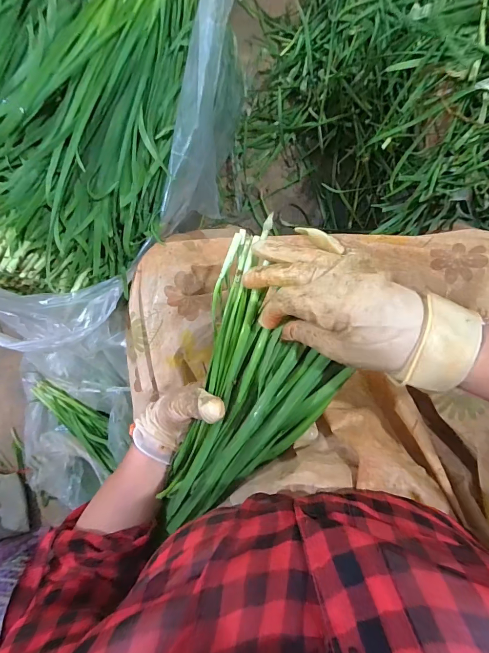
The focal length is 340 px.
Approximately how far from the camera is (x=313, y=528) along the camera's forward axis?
19.8 centimetres

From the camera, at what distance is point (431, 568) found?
165 mm

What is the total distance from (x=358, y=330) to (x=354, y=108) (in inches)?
29.38

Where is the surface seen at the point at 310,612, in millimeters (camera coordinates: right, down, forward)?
(35, 154, 183)

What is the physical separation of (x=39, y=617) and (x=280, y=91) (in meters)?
0.967

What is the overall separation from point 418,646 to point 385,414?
0.803 feet

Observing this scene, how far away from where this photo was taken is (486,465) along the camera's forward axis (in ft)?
1.138

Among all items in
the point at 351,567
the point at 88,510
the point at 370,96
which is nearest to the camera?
the point at 351,567

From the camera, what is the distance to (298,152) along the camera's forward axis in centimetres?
84.7

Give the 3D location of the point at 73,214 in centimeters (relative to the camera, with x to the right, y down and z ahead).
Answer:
(-21.3, -13.9, 42.5)

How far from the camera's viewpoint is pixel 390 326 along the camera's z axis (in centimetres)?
20.9

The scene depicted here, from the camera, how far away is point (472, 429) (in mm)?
357

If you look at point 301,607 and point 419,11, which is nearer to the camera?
point 301,607

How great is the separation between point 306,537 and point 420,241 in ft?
1.252

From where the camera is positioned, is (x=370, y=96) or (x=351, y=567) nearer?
(x=351, y=567)

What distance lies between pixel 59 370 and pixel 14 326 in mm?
228

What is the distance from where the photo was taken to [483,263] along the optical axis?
15.20 inches

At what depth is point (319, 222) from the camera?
843 millimetres

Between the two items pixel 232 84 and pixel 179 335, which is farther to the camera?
pixel 232 84

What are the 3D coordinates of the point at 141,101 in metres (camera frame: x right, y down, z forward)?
(-0.136, -0.295, 0.448)

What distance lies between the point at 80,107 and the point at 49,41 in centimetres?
12.0

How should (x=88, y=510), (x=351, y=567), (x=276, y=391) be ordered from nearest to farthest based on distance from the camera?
(x=351, y=567) → (x=276, y=391) → (x=88, y=510)

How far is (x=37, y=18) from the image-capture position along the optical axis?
1.481 feet
